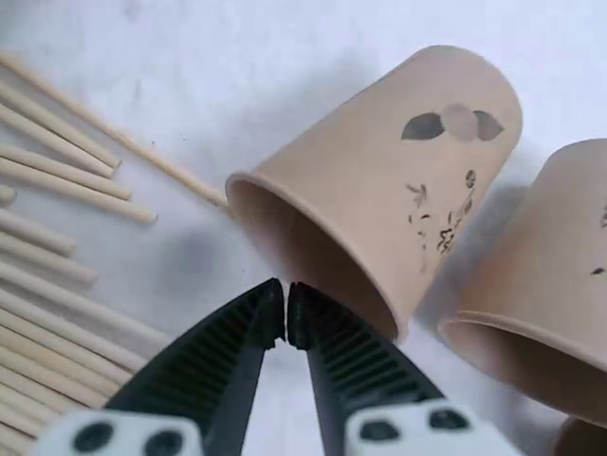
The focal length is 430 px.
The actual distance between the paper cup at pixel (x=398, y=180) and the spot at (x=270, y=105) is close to 8.8 centimetres.
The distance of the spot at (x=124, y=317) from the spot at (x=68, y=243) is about 3.7 centimetres.
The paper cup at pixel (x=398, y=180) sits 12.6 centimetres from the camera.
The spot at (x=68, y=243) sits 16.9 centimetres from the camera.
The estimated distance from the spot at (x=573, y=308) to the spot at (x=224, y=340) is 9.7 centimetres.
